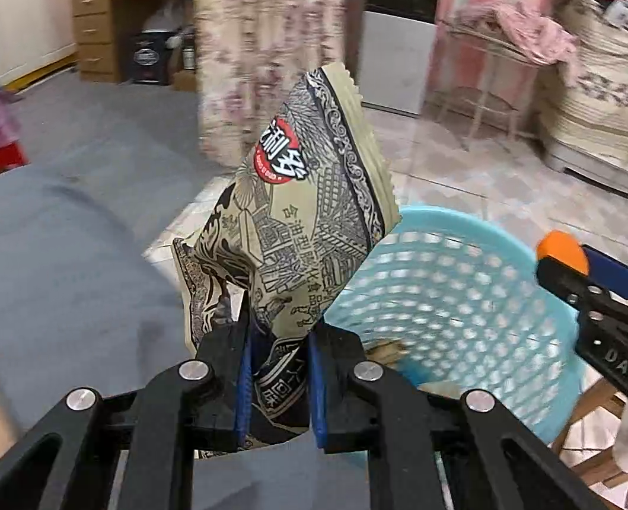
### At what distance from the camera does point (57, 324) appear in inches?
8.6 in

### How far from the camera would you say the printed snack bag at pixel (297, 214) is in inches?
3.6 in

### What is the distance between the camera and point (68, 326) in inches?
8.7 in

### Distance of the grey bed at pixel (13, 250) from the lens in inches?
10.0 in

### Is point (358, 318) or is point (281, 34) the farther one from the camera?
point (281, 34)

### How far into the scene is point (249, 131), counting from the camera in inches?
45.1 in

